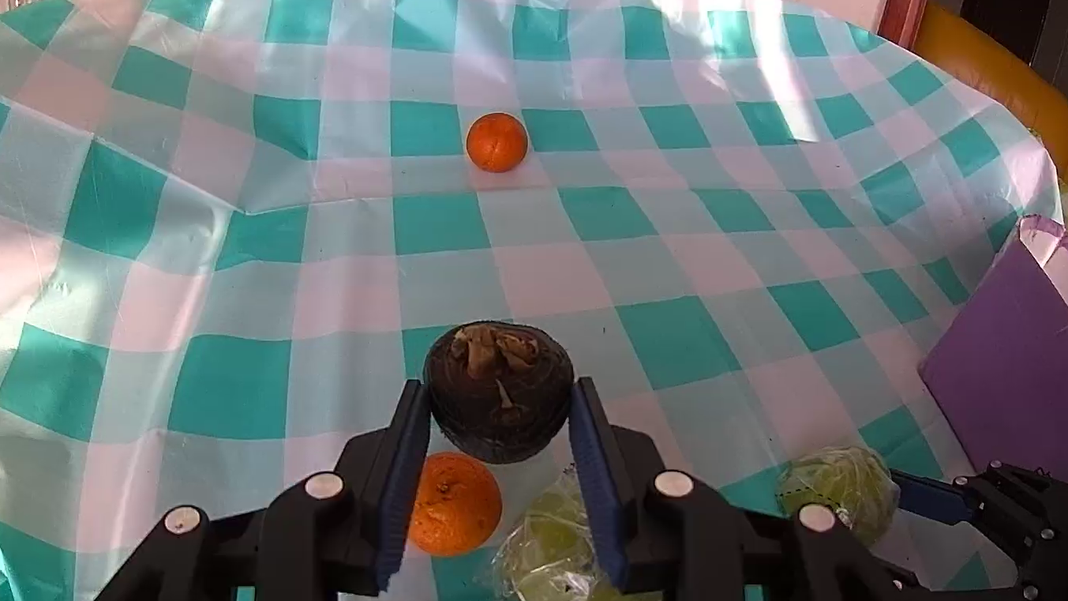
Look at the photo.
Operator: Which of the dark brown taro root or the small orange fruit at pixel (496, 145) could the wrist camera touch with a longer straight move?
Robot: The small orange fruit
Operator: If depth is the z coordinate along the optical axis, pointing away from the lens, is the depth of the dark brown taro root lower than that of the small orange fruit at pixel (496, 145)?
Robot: Yes
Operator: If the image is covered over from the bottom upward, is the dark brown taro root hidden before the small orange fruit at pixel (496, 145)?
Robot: Yes
